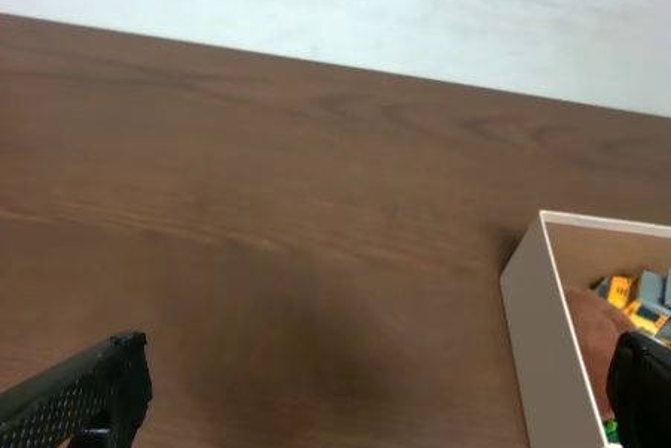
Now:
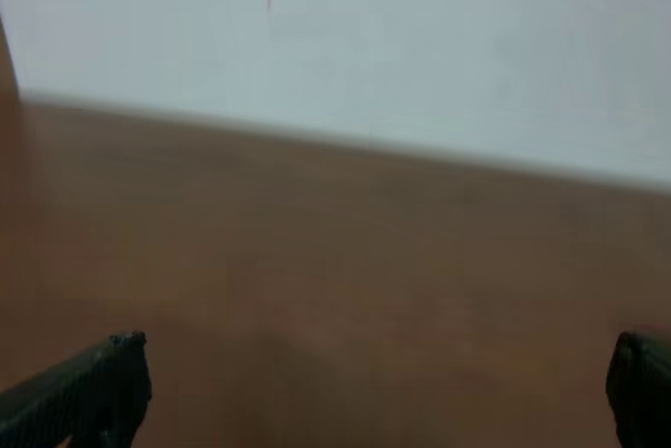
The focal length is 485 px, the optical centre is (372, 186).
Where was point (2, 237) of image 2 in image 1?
[4, 168]
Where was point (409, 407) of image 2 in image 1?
[334, 286]
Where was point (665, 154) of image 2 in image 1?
[561, 71]
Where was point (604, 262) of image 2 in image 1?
[492, 170]
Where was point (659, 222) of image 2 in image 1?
[546, 132]
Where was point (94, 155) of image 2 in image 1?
[60, 80]
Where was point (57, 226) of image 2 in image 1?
[47, 156]
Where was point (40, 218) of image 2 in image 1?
[31, 148]
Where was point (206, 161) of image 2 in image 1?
[163, 83]
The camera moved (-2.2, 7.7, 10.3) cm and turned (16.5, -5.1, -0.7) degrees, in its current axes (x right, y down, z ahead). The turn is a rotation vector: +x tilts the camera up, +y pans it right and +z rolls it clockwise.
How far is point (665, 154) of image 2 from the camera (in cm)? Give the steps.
Match in image 1: (561, 71)
Lens distortion: small
Corrected for the turn = (561, 71) rotated by (-16.5, 5.1, 0.7) degrees = (608, 214)
Shift in y = 214 − 154 = 60 px
Pixels from centre = 214 − 186 = 28 px
Depth = (focal length × move down − pixels from centre × move ahead) / shift = (485 × 7.7 − 28 × 10.3) / 60 = (3734.5 − 288.4) / 60 = 3446.1 / 60 = 57.4 cm
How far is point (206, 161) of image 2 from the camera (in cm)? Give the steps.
Match in image 1: (163, 83)
Lens distortion: small
Corrected for the turn = (163, 83) rotated by (-16.5, 5.1, 0.7) degrees = (216, 223)
Shift in y = 223 − 161 = 62 px
Pixels from centre = 223 − 186 = 37 px
Depth = (focal length × move down − pixels from centre × move ahead) / shift = (485 × 7.7 − 37 × 10.3) / 62 = (3734.5 − 381.1) / 62 = 3353.4 / 62 = 54.1 cm
